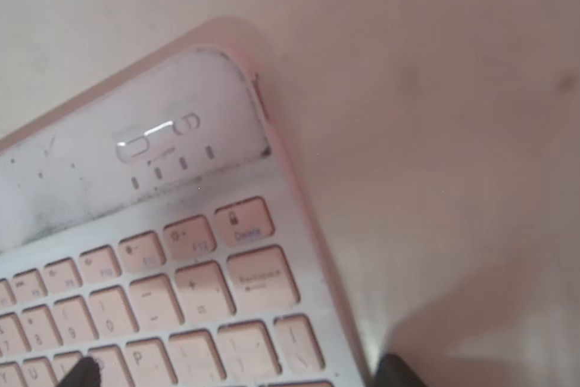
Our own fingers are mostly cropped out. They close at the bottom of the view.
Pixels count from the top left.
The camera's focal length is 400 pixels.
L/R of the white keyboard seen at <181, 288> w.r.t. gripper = Left.
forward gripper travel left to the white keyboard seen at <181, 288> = 2.3 centimetres.
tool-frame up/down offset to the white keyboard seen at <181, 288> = Up by 0.5 centimetres.
